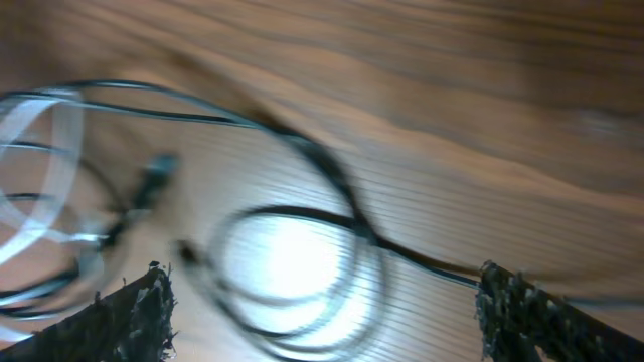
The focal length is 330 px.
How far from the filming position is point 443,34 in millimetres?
170

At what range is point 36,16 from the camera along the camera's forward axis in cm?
24.5

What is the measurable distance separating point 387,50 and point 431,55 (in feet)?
0.076

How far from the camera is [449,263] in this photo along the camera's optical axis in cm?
19.0

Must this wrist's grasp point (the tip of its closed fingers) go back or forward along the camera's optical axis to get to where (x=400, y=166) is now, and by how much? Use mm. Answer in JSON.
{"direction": "forward", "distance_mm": 93}

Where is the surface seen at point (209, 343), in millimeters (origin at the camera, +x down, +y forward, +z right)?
(128, 253, -85)

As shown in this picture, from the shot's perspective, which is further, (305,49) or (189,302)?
(189,302)

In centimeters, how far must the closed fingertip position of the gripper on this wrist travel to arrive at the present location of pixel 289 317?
14.8

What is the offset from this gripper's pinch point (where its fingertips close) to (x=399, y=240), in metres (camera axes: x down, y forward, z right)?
(0.002, 0.101, 0.049)

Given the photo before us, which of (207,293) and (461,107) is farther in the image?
(207,293)

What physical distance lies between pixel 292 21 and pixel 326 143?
2.91 inches

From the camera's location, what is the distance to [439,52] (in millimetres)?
172

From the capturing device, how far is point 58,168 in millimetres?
267

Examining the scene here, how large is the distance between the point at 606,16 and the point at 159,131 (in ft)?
0.861

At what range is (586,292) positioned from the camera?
171 mm

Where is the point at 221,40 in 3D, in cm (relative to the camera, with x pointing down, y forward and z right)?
(-8.8, 20.6, -6.1)

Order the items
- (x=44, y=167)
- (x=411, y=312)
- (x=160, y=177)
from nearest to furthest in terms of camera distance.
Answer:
(x=411, y=312) → (x=160, y=177) → (x=44, y=167)

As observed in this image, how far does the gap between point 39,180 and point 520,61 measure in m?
0.363

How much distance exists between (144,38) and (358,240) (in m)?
0.198

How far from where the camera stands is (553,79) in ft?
0.522

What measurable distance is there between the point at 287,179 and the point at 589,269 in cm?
17.3

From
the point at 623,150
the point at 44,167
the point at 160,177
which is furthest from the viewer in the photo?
the point at 44,167

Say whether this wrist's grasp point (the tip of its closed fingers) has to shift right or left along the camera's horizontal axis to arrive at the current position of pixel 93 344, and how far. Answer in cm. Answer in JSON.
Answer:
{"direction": "left", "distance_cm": 5.0}

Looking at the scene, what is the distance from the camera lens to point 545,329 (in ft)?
0.227

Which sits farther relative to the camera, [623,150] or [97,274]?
[97,274]

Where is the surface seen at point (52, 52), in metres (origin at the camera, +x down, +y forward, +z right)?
(-0.097, 0.247, -0.203)

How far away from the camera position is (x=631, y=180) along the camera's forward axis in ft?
0.517
